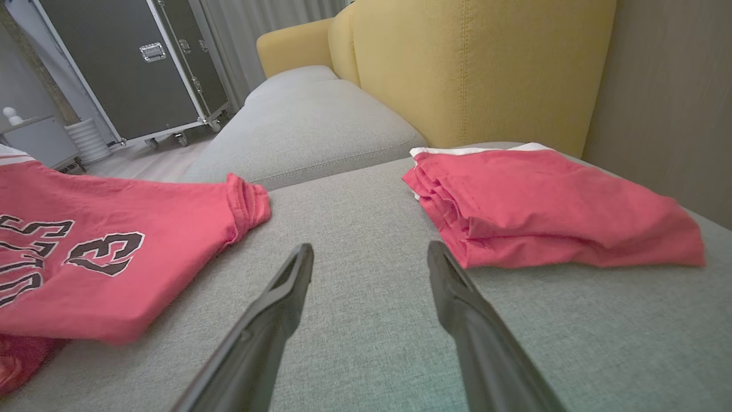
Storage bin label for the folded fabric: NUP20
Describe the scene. Two pieces of folded or crumpled fabric lie on a cushioned sofa, with a gripper's two fingers reaching in between them. The one on the left has dark printed lettering with white outlines. A large wheeled case and a curtain are in the background.
What is the depth value of the spot at (233, 268), in mm? Return JSON. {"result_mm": 247}
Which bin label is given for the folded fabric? The folded fabric's bin label is NUP20.
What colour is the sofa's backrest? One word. Yellow
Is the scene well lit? Yes, the scene is brightly and fairly evenly lit.
Estimate how far from the lens the seat @ (366, 260) is. (Unit: mm) Return JSON. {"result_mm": 227}
